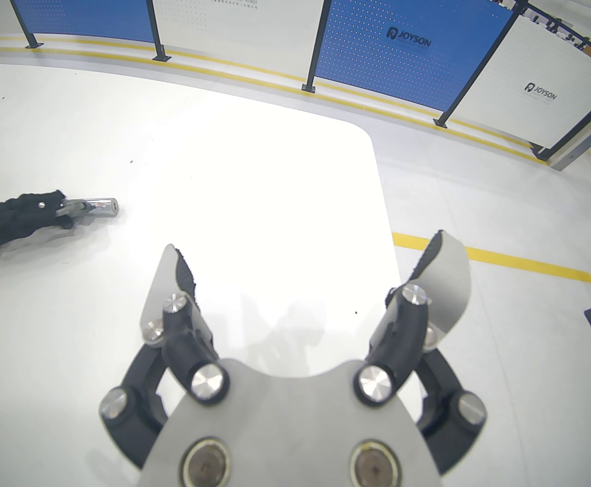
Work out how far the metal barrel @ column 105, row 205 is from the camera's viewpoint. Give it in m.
Close to 0.22 m.
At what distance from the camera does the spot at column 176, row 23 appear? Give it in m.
1.84 m from the camera.
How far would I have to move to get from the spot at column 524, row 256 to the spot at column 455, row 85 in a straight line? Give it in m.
The distance is about 1.71 m.
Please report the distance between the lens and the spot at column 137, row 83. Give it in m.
0.38 m, roughly.
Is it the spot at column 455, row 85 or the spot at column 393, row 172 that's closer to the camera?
That's the spot at column 393, row 172.
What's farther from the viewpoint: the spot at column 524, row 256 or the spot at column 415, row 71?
I'd go with the spot at column 415, row 71.
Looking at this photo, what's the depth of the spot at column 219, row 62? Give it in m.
2.13 m, roughly.
